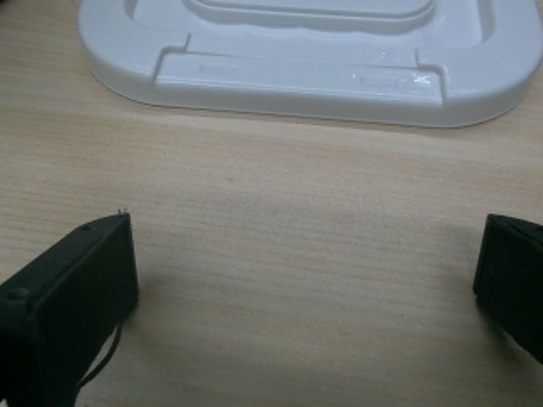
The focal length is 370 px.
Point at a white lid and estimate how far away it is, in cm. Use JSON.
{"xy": [423, 63], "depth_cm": 12.2}
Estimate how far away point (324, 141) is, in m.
0.122
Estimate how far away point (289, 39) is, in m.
0.138
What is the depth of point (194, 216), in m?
0.110
